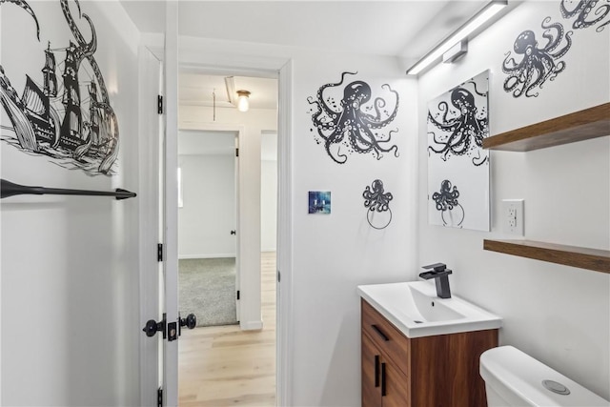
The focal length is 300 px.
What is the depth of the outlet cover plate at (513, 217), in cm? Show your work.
Edge pixels: (513, 199), (513, 235)
True span ≈ 15.1 cm
Span in pixels = 235 − 199 = 36 px
Depth = focal length × true span / span in pixels = 300 × 15.1 / 36 = 125.8 cm
